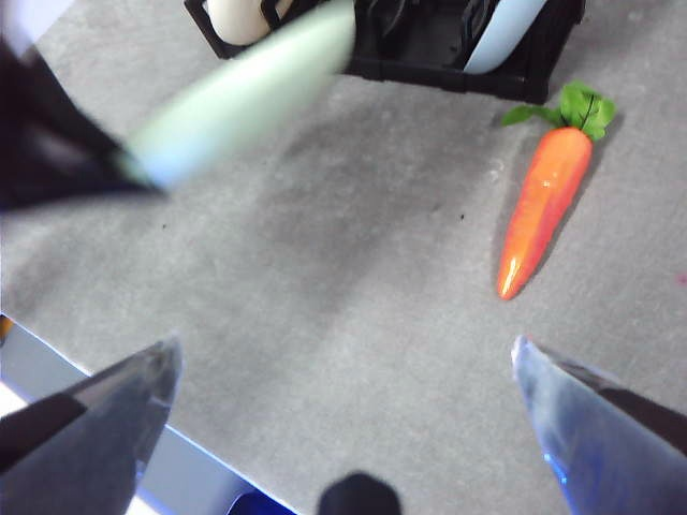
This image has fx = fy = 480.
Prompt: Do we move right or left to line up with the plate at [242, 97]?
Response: left

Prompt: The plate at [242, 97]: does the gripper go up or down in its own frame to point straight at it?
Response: up

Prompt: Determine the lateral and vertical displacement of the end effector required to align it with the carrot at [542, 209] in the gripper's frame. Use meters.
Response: 0.139 meters right, 0.024 meters down

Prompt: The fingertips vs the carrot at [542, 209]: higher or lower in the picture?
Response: lower

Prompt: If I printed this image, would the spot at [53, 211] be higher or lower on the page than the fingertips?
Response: higher

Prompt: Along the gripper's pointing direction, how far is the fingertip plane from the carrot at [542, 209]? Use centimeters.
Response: around 22.6 centimeters

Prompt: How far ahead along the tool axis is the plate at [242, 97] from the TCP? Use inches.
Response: around 4.2 inches

